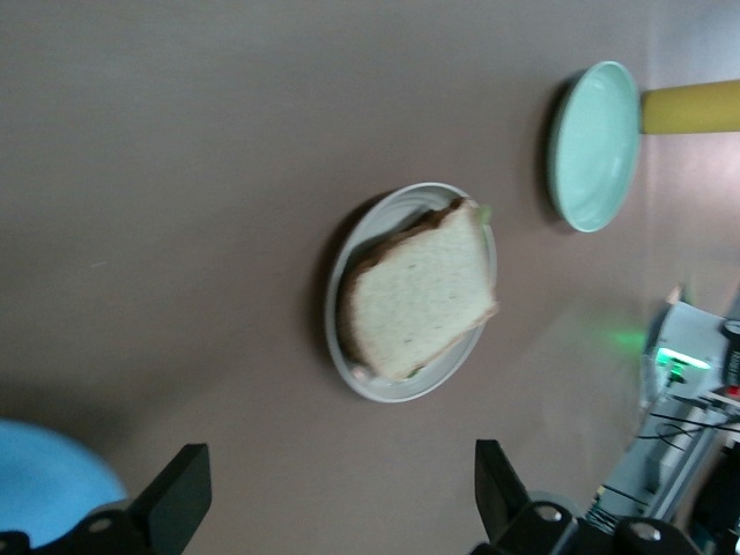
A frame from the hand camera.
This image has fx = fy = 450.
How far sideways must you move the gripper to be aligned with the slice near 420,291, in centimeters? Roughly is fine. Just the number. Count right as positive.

+5

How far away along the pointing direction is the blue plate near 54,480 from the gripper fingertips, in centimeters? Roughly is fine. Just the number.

9

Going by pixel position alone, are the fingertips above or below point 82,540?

Above

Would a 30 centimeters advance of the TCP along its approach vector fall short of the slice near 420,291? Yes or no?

No

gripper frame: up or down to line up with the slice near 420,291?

up

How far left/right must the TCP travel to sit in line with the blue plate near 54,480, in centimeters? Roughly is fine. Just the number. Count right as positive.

-17

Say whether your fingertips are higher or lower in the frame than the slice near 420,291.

Lower

